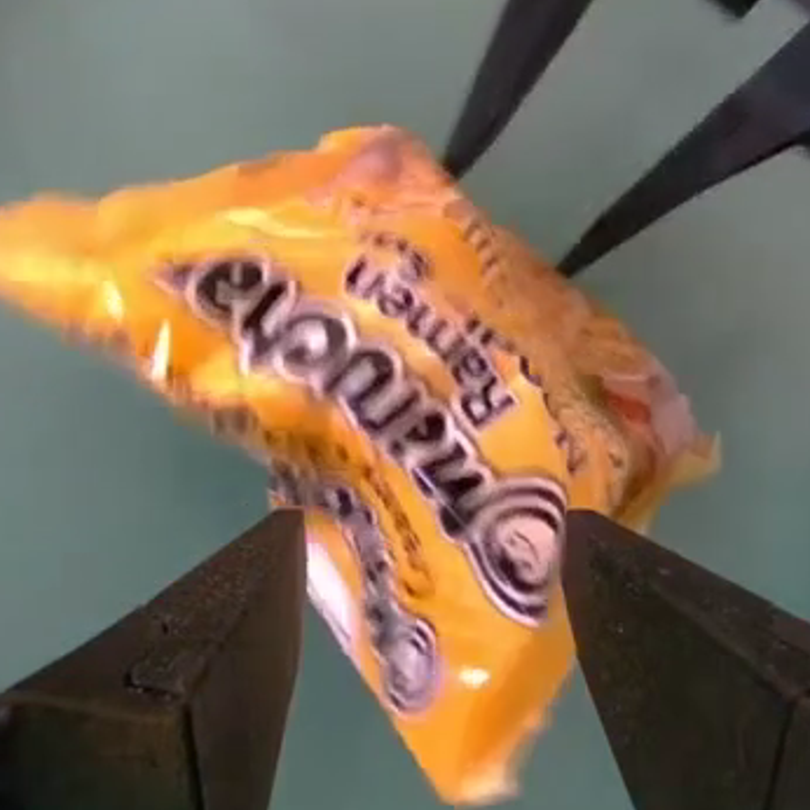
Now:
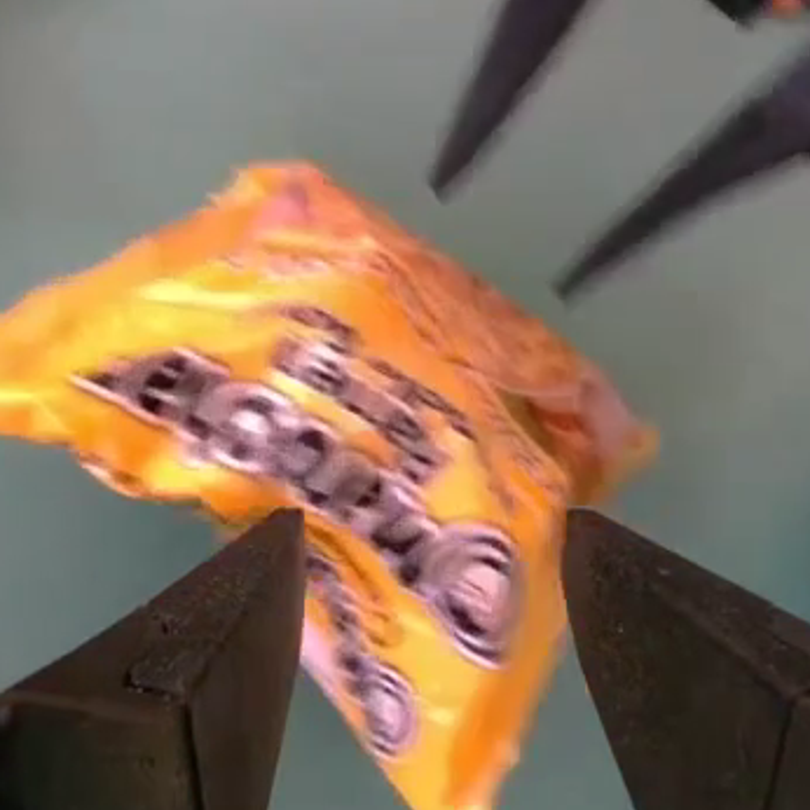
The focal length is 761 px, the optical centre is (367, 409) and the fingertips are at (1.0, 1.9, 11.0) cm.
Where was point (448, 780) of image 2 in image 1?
[467, 744]
